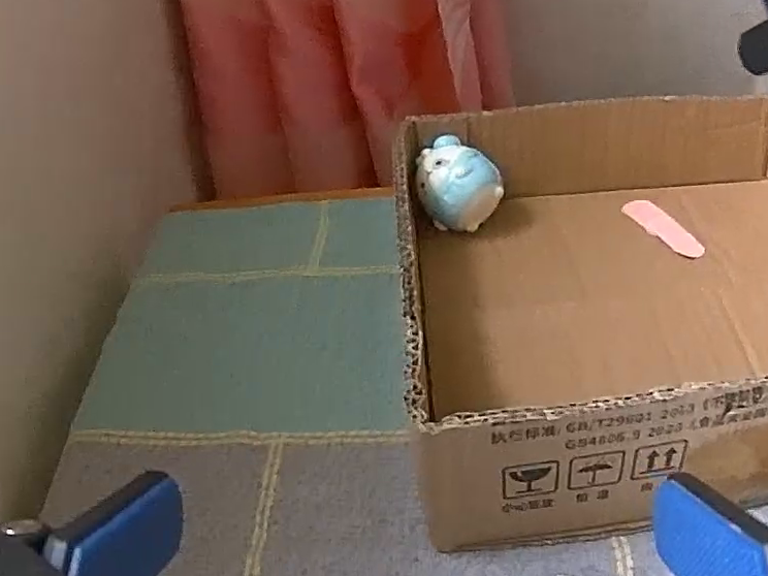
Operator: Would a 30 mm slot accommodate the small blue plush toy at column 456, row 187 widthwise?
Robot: no
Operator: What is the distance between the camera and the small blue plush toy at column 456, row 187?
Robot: Close to 42.4 cm.
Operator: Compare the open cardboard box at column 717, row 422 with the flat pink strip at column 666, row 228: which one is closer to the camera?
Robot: The open cardboard box, by the look of it.
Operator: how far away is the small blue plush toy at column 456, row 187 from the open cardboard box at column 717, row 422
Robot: About 21.4 cm, straight-line.
